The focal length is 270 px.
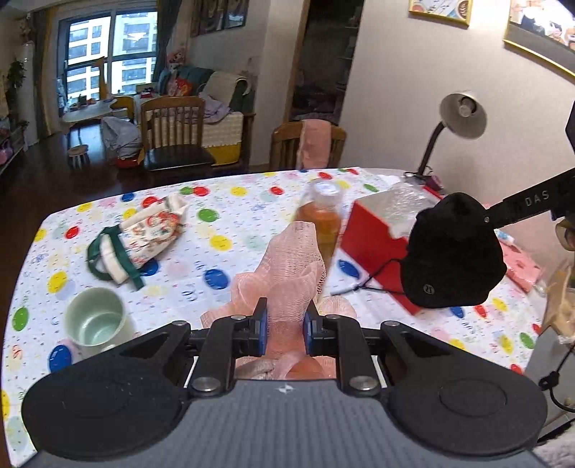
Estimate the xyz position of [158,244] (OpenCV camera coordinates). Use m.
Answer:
(-0.204, 0.009, 0.401)

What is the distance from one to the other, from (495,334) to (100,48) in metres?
5.485

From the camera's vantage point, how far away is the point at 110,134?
6.404 ft

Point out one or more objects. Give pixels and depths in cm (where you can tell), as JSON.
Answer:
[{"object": "dotted tablecloth", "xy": [237, 223], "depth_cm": 54.5}, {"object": "orange bottle", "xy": [321, 215], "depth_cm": 32.2}, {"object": "green cup", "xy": [93, 322], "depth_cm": 27.6}, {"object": "pink mesh puff", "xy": [293, 266]}, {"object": "red box", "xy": [373, 245], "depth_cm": 45.8}, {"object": "printed pouch", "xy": [143, 241]}]

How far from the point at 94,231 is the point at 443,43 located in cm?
130.0

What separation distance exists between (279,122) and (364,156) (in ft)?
4.201

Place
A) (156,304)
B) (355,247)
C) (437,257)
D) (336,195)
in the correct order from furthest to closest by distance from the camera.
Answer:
1. (355,247)
2. (156,304)
3. (336,195)
4. (437,257)

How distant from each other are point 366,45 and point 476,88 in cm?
60.7

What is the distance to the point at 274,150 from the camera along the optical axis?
1157 millimetres

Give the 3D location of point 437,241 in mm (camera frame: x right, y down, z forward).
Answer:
(146, 2, 230)

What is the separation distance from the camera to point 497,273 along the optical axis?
0.639ft

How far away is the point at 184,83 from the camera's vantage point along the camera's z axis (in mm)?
2746

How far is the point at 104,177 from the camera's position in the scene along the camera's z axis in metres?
2.073

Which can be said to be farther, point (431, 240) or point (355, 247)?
point (355, 247)

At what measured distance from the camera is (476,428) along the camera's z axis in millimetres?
34

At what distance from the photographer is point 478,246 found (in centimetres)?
19.8

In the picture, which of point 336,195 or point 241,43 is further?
point 241,43

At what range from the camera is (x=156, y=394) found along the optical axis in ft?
0.166
